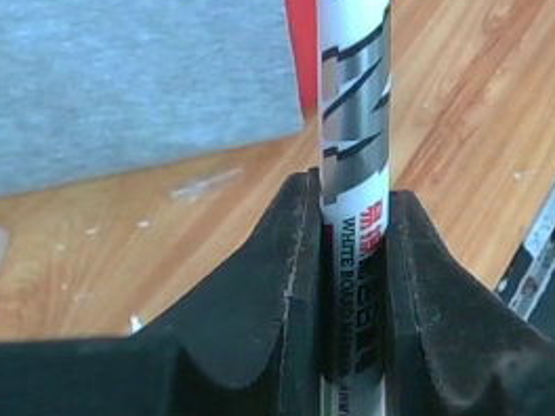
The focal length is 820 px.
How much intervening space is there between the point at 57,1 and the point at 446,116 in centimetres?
19.6

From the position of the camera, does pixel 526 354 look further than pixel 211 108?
No

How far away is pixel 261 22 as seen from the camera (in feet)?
1.202

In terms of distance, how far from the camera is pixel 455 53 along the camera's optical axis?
0.427 m

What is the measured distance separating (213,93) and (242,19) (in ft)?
0.125

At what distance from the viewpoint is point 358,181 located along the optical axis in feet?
0.376

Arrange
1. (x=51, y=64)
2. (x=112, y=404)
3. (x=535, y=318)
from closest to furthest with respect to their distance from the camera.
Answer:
(x=112, y=404)
(x=51, y=64)
(x=535, y=318)

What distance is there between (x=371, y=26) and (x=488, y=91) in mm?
340

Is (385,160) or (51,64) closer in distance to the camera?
(385,160)

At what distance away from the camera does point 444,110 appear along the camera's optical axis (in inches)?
16.36

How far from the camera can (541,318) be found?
39.5 cm

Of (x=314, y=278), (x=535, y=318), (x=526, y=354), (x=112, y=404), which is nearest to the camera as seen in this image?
(x=112, y=404)

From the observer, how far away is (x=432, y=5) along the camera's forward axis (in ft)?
1.421

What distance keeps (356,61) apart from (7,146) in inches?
9.81

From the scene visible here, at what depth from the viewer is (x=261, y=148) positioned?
38.3 cm

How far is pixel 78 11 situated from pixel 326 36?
0.847 ft

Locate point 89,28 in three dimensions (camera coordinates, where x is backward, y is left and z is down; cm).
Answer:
(-34.1, 7.7, -7.4)

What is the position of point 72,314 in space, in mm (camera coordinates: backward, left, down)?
(-343, 80, 41)

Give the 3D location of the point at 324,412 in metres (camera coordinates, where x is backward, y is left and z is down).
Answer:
(-0.131, -0.008, 0.031)

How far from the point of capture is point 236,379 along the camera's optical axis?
71mm

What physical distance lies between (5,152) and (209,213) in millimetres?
89

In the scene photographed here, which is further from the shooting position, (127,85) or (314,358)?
(127,85)

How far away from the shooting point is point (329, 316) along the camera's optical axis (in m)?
0.124
